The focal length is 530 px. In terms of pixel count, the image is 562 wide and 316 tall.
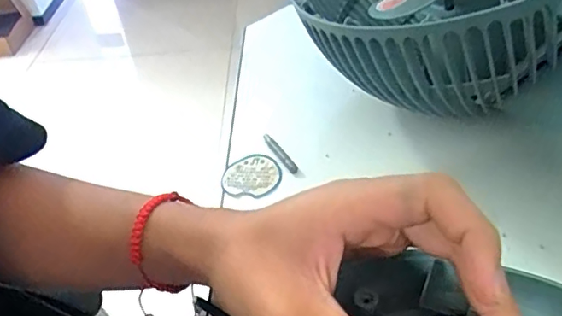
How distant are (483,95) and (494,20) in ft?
0.201

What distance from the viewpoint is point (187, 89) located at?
7.578ft

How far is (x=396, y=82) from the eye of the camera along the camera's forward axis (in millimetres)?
336

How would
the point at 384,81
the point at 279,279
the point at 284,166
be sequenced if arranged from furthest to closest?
the point at 284,166, the point at 384,81, the point at 279,279

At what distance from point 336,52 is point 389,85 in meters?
0.042

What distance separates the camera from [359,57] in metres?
0.334

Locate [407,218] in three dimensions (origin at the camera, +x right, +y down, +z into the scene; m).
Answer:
(0.049, 0.023, 0.206)

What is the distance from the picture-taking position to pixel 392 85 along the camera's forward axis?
34.1 centimetres

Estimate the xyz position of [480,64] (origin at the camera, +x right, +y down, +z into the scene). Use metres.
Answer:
(0.114, -0.054, 0.304)

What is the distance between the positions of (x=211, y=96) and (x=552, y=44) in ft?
6.539

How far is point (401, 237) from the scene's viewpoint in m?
0.229

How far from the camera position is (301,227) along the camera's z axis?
231mm

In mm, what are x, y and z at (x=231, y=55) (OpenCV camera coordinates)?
(-188, -388, 2001)

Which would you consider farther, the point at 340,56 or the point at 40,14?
the point at 40,14

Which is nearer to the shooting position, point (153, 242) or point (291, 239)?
point (291, 239)

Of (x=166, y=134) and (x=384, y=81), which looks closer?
(x=384, y=81)

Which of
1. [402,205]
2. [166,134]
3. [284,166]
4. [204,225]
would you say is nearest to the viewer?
[402,205]

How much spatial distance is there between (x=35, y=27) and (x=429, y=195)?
2.197 metres

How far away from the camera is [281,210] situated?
24.4 cm

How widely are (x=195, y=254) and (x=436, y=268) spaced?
0.415 feet

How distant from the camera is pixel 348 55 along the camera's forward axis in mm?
341

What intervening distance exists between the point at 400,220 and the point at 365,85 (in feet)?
0.591

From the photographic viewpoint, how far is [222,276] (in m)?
0.253
